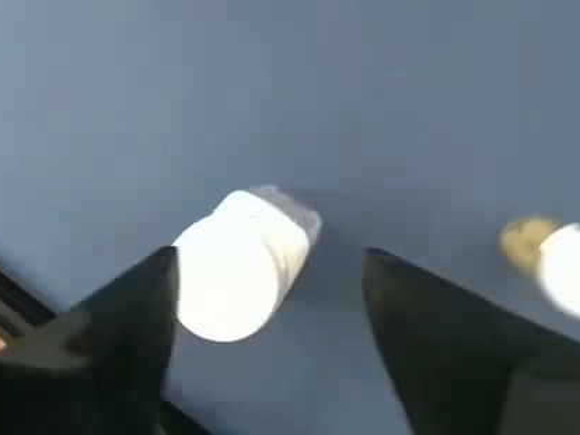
The scene depth at the white bottle at x=244, y=248 is 0.132 metres.
The off-center distance of the white bottle at x=244, y=248 from the gripper centerline is 0.006 metres to the left.
